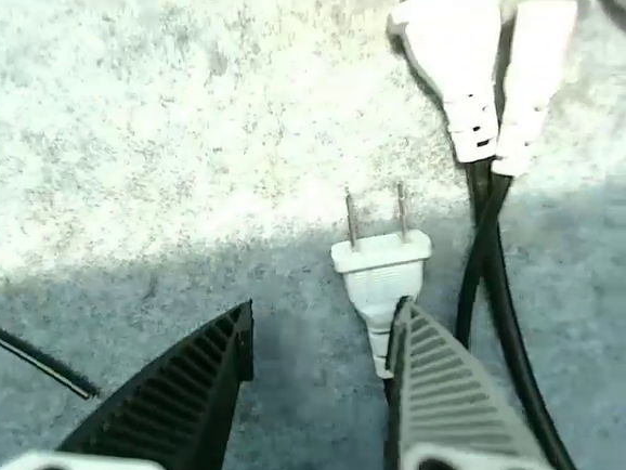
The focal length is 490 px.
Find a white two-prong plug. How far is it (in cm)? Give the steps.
Pixel: (381, 266)
Endpoints: (333, 265), (420, 289)
Apparent size = sqrt((420 - 333)^2 + (289 - 265)^2) = 90 px
Actual size: about 2.2 cm
Depth = focal length * actual size / apparent size = 490 * 2.2 / 90 = 12.0 cm
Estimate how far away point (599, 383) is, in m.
0.125
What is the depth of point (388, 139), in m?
0.117
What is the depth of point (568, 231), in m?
0.117
